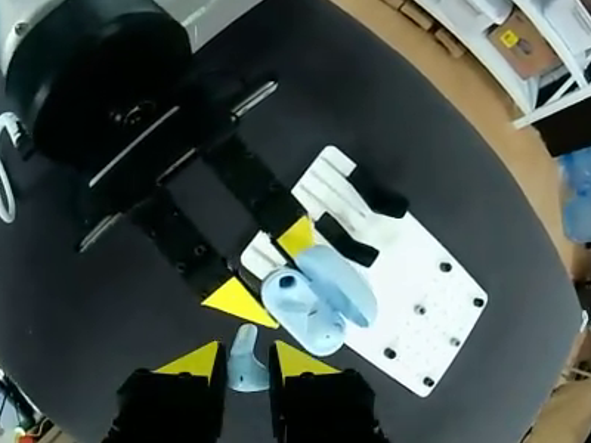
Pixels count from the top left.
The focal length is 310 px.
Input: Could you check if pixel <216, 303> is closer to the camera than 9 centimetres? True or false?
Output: False
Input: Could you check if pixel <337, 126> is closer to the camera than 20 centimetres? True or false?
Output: False
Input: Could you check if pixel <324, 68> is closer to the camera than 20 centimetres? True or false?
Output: False
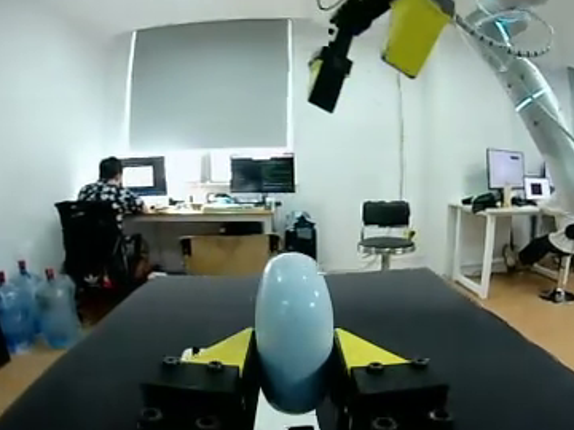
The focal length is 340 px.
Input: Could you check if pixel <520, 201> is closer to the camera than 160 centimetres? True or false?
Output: False
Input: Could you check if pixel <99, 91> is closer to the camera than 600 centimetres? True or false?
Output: True
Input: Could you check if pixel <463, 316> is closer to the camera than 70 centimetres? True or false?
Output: True
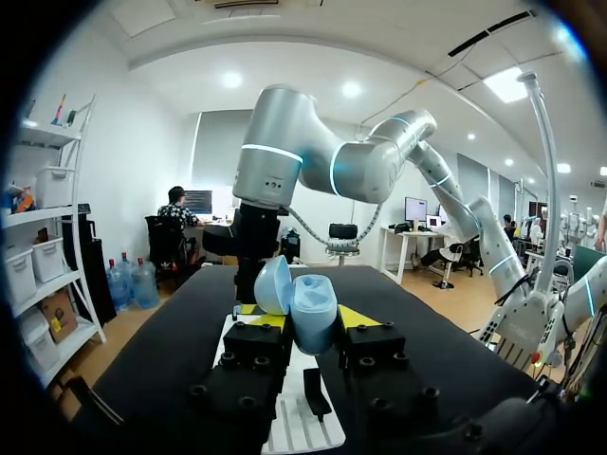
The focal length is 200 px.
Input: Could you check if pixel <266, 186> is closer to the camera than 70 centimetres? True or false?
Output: True
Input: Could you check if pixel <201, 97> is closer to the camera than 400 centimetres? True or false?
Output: True
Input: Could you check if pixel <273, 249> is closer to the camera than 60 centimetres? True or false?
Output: True
